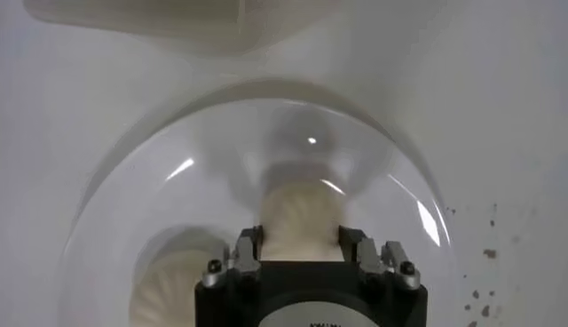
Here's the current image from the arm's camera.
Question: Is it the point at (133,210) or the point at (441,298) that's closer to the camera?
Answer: the point at (133,210)

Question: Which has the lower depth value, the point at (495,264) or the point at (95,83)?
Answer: the point at (95,83)

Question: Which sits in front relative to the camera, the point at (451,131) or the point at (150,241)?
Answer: the point at (150,241)

